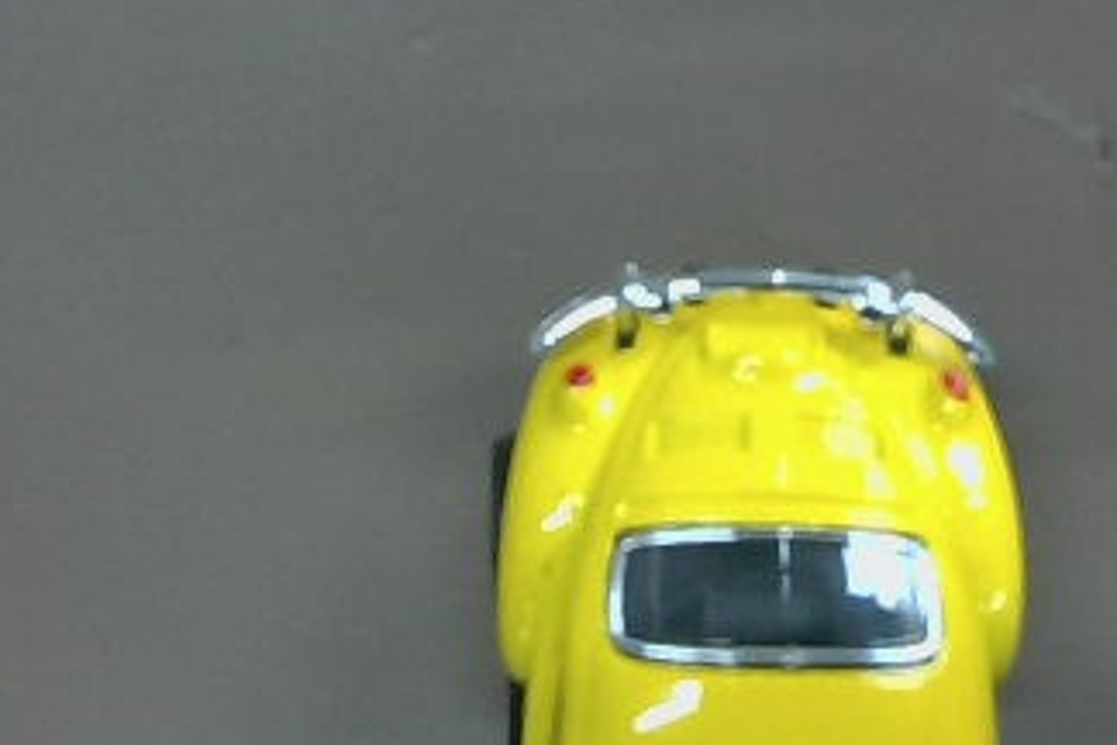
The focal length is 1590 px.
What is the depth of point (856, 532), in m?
0.131
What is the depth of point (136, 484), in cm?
16.5
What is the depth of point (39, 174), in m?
0.161
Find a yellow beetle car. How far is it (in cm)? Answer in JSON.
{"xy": [763, 574], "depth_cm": 13.0}
